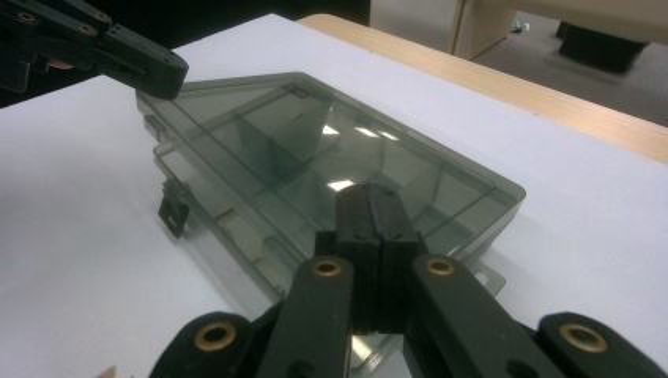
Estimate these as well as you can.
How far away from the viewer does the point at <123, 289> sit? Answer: 20.4 cm
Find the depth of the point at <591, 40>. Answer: 166.0 cm
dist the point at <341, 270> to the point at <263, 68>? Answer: 36.5 cm
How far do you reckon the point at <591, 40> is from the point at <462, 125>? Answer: 189.5 cm
